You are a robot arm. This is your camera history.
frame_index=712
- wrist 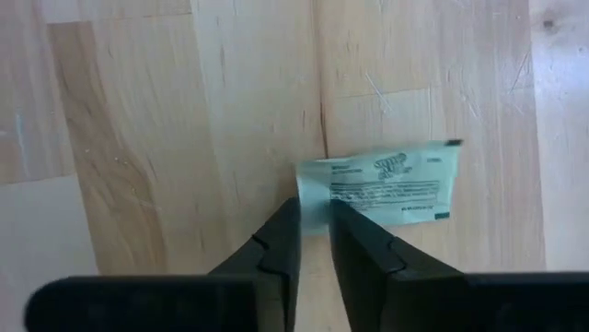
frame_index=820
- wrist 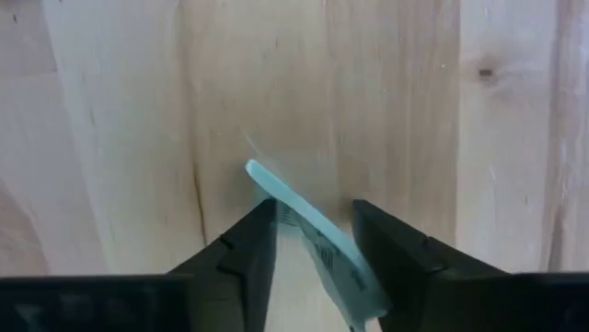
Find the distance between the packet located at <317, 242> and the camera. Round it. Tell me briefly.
4 inches.
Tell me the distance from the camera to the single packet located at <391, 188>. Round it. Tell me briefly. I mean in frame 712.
I'd say 4 inches.
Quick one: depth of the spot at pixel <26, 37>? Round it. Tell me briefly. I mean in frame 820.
4 inches.
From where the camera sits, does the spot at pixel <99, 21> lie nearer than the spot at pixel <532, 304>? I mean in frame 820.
No
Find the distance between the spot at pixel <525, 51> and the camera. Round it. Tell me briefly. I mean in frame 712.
Around 5 inches.
